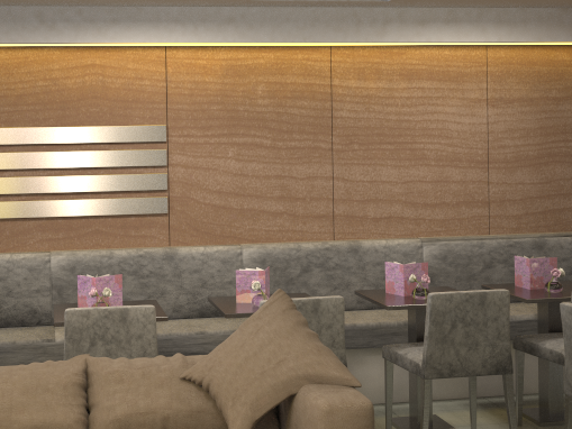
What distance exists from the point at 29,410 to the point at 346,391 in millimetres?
1073

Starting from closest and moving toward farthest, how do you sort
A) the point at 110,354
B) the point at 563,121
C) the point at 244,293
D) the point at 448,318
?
1. the point at 110,354
2. the point at 448,318
3. the point at 244,293
4. the point at 563,121

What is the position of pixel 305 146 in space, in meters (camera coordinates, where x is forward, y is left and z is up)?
(5.77, -0.11, 0.40)

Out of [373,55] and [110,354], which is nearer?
[110,354]

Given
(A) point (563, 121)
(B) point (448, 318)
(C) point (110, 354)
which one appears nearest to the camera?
(C) point (110, 354)

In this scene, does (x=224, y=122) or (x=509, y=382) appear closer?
(x=509, y=382)

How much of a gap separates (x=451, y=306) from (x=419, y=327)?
22.6 inches

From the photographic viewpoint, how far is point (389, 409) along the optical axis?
15.9ft

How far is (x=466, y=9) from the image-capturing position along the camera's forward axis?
5.74 metres

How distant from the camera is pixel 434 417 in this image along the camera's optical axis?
5157 mm

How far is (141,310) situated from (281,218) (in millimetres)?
1792

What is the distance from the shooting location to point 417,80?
5.90 m

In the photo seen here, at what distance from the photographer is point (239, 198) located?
570cm

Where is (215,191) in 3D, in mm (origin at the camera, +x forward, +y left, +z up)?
(5664, 405, 133)

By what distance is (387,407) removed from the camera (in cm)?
486

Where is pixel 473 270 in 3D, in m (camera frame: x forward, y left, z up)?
(5.87, -1.08, -0.32)

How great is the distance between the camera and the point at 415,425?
502 cm

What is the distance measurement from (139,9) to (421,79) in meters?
1.73

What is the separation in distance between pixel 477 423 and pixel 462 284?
3.25 ft

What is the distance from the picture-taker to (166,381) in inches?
138

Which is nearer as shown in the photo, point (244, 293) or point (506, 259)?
point (244, 293)

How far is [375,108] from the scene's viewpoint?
5853 mm

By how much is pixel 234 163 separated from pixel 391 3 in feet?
4.12
